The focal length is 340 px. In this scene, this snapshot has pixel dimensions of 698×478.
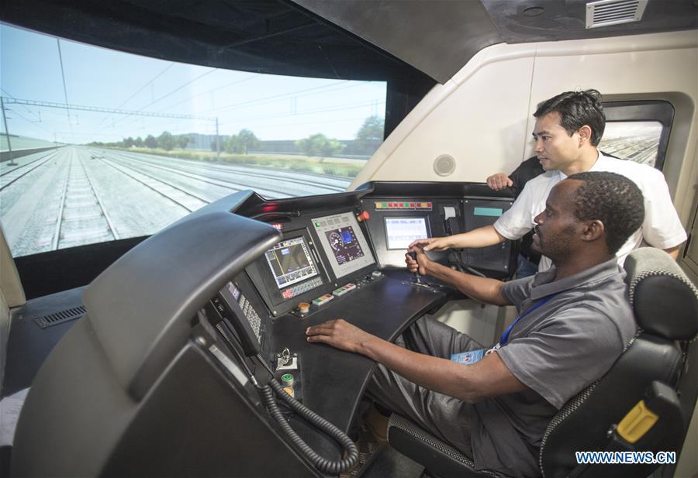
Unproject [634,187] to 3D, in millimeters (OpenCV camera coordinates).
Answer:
(883, -161, 1040)

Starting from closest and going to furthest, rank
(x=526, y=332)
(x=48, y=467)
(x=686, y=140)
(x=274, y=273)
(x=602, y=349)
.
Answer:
(x=48, y=467), (x=602, y=349), (x=526, y=332), (x=274, y=273), (x=686, y=140)

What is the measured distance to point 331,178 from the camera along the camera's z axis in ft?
9.34

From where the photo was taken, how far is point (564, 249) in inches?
43.8

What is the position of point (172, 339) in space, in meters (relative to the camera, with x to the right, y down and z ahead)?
(-0.24, 0.14, 0.45)

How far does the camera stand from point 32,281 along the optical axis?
5.88 feet

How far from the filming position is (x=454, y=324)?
243 centimetres

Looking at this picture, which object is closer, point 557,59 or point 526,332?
point 526,332

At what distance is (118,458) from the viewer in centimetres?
42

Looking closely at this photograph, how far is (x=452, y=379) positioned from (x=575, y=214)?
2.16 ft

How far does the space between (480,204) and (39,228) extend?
8.45 ft

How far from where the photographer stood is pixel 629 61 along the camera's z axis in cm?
208

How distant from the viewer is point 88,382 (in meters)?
0.51

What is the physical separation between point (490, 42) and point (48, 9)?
97.4 inches

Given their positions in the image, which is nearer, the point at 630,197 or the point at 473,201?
the point at 630,197

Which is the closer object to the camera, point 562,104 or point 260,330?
point 260,330

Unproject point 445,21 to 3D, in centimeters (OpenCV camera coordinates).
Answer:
(50, -112, 173)

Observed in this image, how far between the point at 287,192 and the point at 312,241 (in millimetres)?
1293

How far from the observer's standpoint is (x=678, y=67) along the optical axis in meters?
2.00

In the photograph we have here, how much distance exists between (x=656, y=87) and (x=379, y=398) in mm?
2456

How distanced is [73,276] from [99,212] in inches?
15.4

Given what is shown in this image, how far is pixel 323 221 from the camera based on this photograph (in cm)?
183

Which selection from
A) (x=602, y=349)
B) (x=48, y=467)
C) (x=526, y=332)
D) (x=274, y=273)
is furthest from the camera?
(x=274, y=273)
